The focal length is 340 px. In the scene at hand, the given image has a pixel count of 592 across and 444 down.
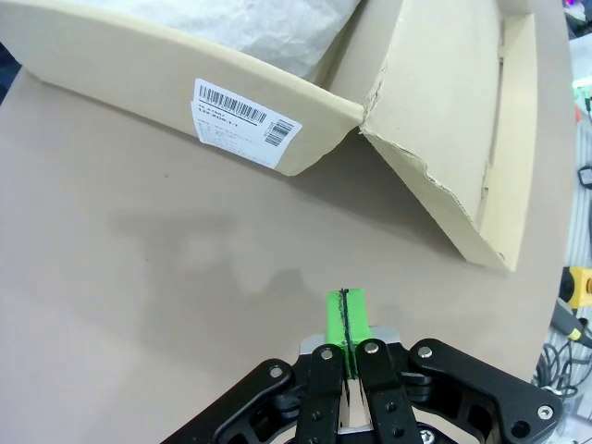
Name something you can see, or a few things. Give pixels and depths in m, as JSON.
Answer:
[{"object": "box", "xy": [186, 83], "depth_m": 0.131}]

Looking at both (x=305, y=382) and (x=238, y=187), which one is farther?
(x=238, y=187)

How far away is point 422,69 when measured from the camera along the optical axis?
0.15m

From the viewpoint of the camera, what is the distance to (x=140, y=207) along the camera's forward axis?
206mm

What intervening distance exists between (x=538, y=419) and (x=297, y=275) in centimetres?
18.6

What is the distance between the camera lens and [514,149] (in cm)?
27.4

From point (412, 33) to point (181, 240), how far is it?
0.18 m

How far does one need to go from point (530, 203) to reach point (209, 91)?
0.35m

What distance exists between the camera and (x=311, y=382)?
96 mm

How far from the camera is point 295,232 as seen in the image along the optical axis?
9.25 inches

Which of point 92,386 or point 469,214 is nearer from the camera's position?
point 92,386

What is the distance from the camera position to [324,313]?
23.9 centimetres

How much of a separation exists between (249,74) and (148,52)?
0.04 metres

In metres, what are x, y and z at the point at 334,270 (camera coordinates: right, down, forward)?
(0.026, 0.031, 0.242)

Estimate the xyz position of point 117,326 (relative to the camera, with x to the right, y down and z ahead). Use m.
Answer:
(-0.123, 0.067, 0.199)

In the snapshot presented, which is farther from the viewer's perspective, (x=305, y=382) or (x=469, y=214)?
(x=469, y=214)

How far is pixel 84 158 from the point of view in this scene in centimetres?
19.5

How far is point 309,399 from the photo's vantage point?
0.09 meters
